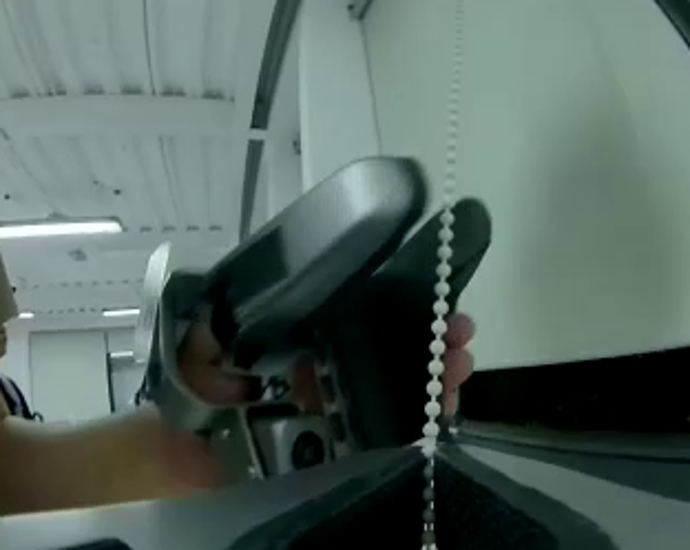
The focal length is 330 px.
* **pixel 631,204 z-depth:** 31.5 centimeters
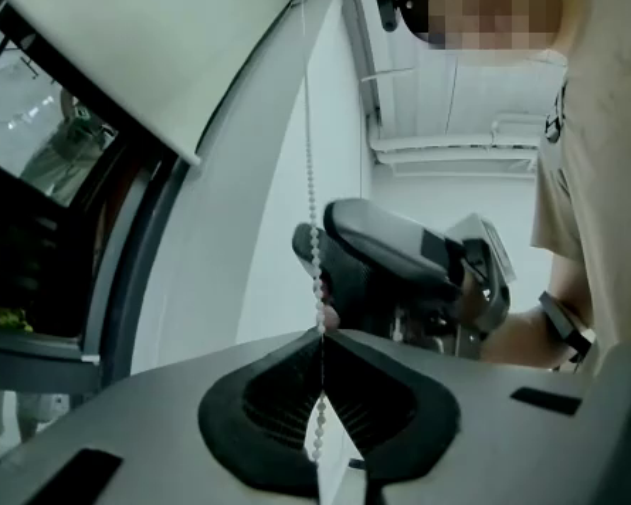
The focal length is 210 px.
* **pixel 488,173 z-depth:** 157.7 centimeters
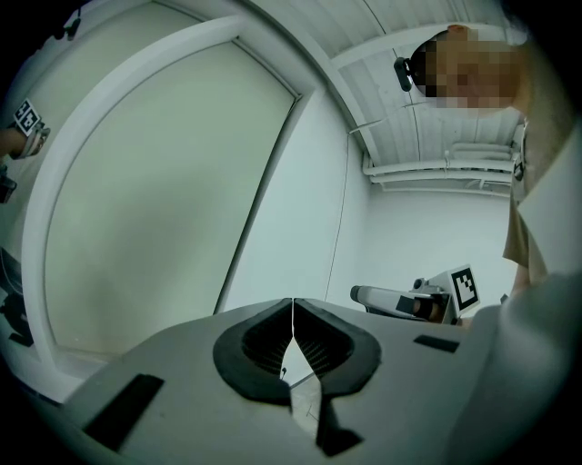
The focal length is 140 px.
* **pixel 341,170 z-depth:** 114.3 centimeters
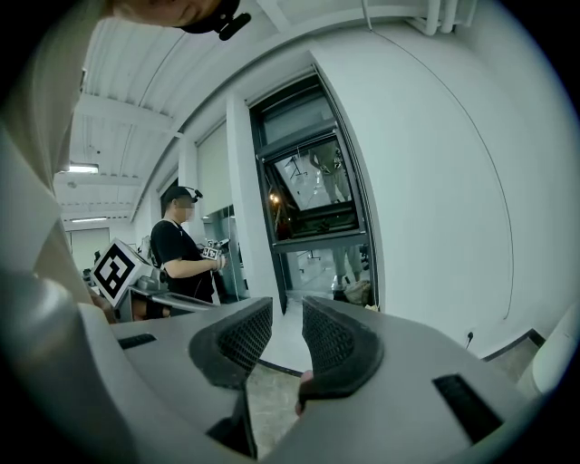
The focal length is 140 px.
* **pixel 209,170 z-depth:** 135.5 centimeters
